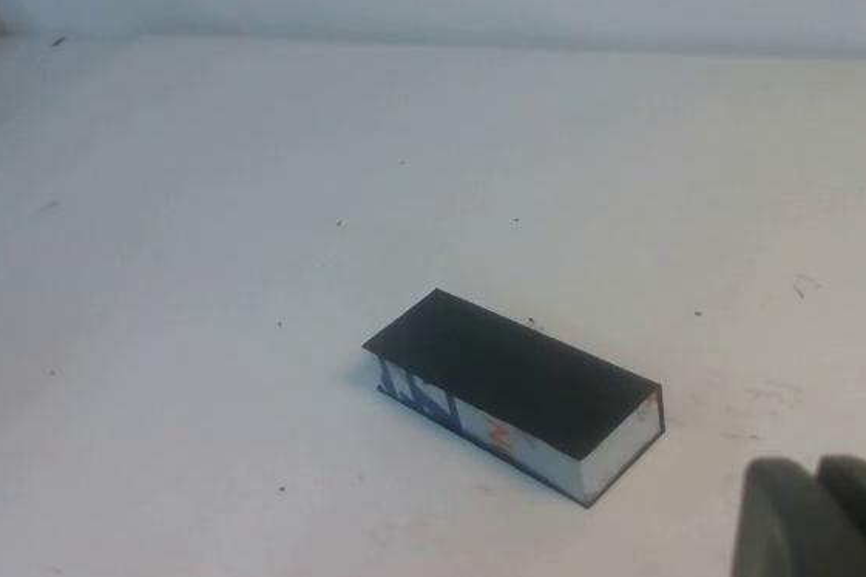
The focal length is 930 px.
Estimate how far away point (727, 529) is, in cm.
46.3
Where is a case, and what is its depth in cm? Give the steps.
Pixel: (514, 389)
Opposite edges: (480, 446), (543, 335)
Size in pixels = sqrt((543 - 480)^2 + (446 - 335)^2) = 128 px
Actual size: about 7.4 cm
Distance = focal length * actual size / size in pixels = 930 * 7.4 / 128 = 53.8 cm
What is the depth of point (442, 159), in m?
0.803
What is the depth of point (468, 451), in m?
0.533
